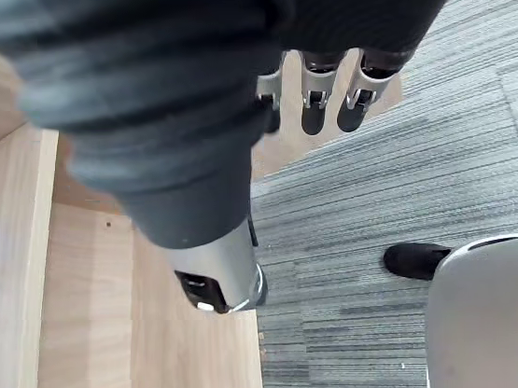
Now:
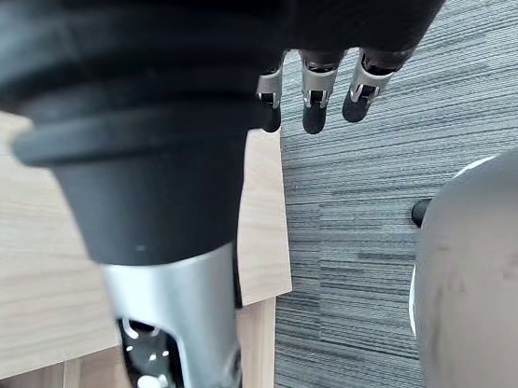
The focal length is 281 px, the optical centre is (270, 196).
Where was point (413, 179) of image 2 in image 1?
[379, 228]
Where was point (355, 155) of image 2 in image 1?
[321, 209]
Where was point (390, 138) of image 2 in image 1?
[351, 191]
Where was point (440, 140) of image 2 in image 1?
[396, 188]
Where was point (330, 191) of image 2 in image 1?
[303, 247]
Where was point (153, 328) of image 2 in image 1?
moved
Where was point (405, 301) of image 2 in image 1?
[395, 356]
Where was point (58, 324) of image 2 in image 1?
out of view
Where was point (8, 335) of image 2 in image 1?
out of view
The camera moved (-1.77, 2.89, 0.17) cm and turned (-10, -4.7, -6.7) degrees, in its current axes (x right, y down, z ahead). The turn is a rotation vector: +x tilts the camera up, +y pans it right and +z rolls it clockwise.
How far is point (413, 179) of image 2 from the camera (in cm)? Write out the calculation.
Same point in image 1: (379, 228)
Lens distortion: small
With the camera's turn undone = (379, 228) rotated by (10, 4.7, 6.7) degrees = (404, 193)
Disparity in y = 193 − 179 = 14 px
Pixels from centre = 193 − 196 = -3 px
Depth = (focal length × move down − pixels from centre × move ahead) ÷ disparity = (281 × 2.89 − (-3) × 0.17) ÷ 14 = (812.09 − (-0.51)) ÷ 14 = 812.6 ÷ 14 = 58.0 cm
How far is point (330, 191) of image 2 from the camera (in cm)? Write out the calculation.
Same point in image 1: (303, 247)
Lens distortion: small
With the camera's turn undone = (303, 247) rotated by (10, 4.7, 6.7) degrees = (323, 203)
Disparity in y = 203 − 191 = 12 px
Pixels from centre = 203 − 196 = 7 px
Depth = (focal length × move down − pixels from centre × move ahead) ÷ disparity = (281 × 2.89 − 7 × 0.17) ÷ 12 = (812.09 − 1.19) ÷ 12 = 810.9 ÷ 12 = 67.6 cm
